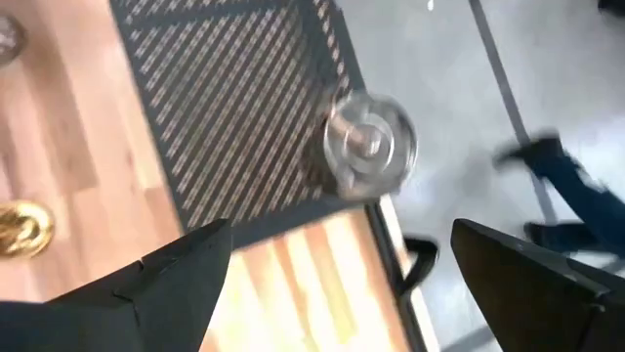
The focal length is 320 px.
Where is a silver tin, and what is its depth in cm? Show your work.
Position in the image: (371, 142)
Endpoints: (351, 93), (386, 193)
Size in the image = √((386 − 351)² + (193 − 93)²) = 106 px
Physical size ≈ 8.1 cm
Depth = focal length × physical size / size in the image = 320 × 8.1 / 106 = 24.5 cm
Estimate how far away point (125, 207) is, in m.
0.392
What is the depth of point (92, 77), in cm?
39.9
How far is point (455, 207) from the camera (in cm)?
140.9
